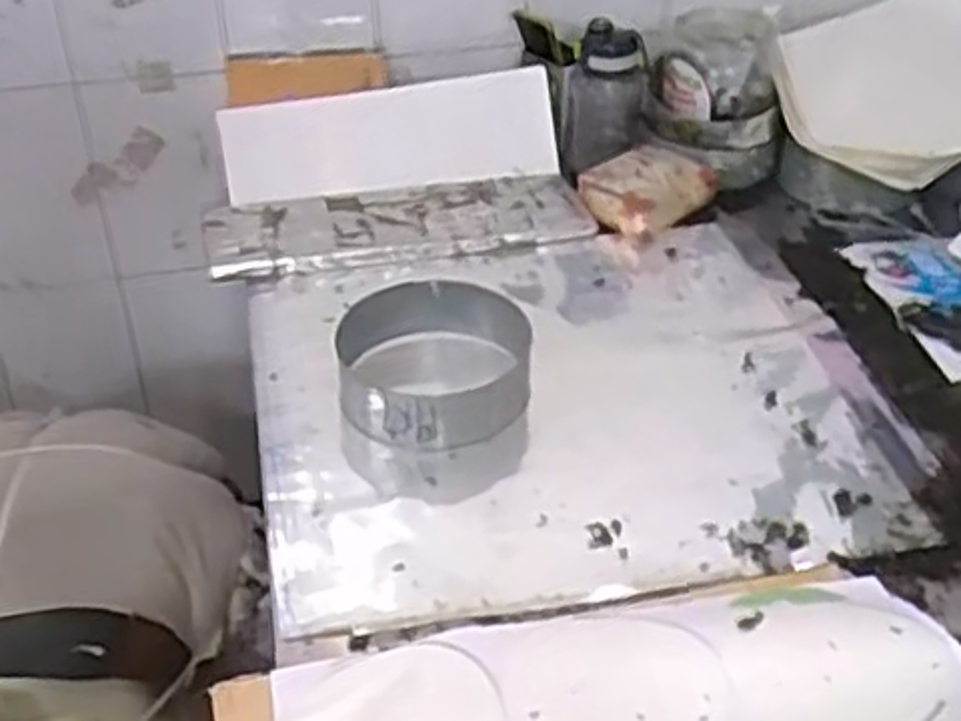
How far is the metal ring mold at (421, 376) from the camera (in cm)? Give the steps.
Opposite edges: (337, 364), (530, 364)
Physical size ≈ 18.6 cm
Size in pixels = 530 − 337 = 193 px
Focal length ≈ 1160 px
Distance from the camera = focal length × physical size ÷ size in pixels = 1160 × 18.6 ÷ 193 = 111.8 cm
